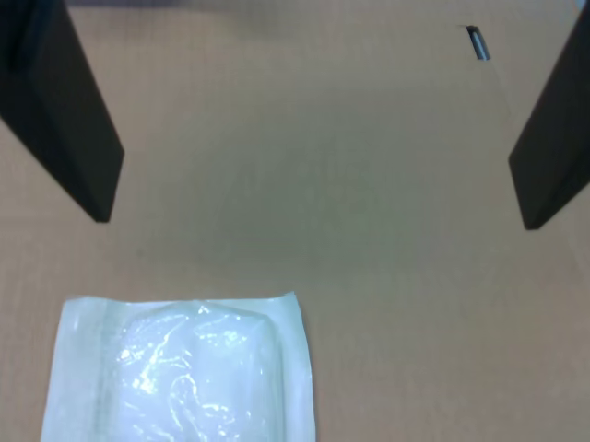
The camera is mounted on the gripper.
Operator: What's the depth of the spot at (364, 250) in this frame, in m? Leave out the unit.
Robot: 0.240
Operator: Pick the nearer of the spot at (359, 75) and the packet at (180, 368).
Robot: packet at (180, 368)
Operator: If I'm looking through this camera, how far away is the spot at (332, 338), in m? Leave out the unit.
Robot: 0.217
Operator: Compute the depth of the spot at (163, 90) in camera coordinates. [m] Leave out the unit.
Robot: 0.273
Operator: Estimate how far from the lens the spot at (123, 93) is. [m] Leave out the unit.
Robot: 0.268
